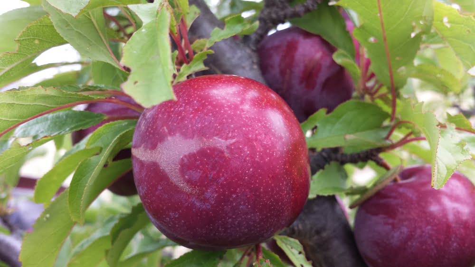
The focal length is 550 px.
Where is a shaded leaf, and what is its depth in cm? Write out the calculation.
Pixel: (150, 62)
Endpoints: (146, 106), (162, 8)
Apparent size = √((162 − 146)² + (106 − 8)²) = 99 px
Physical size ≈ 2.7 cm
Depth = focal length × physical size / apparent size = 550 × 2.7 / 99 = 15.0 cm
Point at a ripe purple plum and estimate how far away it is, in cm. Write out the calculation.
Pixel: (220, 163)
Endpoints: (132, 142), (308, 185)
Apparent size = √((308 − 132)² + (185 − 142)²) = 181 px
Physical size ≈ 5.9 cm
Depth = focal length × physical size / apparent size = 550 × 5.9 / 181 = 17.9 cm
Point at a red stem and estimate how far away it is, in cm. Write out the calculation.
Pixel: (185, 38)
Endpoints: (181, 18), (192, 60)
Apparent size = √((192 − 181)² + (60 − 18)²) = 43 px
Physical size ≈ 1.7 cm
Depth = focal length × physical size / apparent size = 550 × 1.7 / 43 = 21.7 cm
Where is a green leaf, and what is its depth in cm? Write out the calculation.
Pixel: (95, 164)
Endpoints: (71, 217), (125, 120)
Apparent size = √((125 − 71)² + (217 − 120)²) = 111 px
Physical size ≈ 4.1 cm
Depth = focal length × physical size / apparent size = 550 × 4.1 / 111 = 20.3 cm
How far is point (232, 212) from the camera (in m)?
0.17
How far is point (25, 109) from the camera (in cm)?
19.3
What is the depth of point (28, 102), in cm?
19.2
